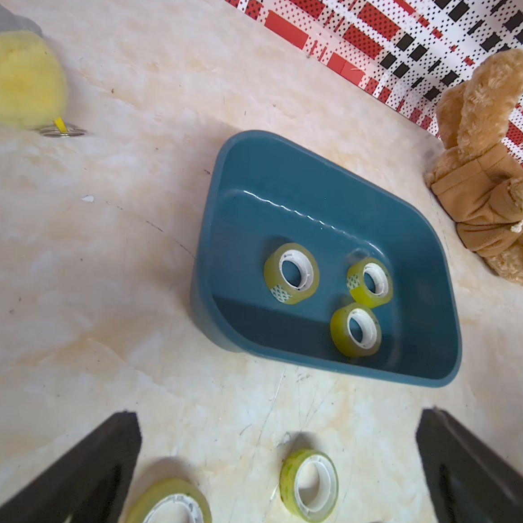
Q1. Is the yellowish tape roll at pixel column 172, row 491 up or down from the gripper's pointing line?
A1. Down.

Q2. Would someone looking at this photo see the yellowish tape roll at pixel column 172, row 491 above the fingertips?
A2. No.

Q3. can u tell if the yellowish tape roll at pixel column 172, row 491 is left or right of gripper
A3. Left.

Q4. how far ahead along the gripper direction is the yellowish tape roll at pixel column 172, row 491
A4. 0.036 meters.

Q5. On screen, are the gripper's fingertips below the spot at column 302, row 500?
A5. No.

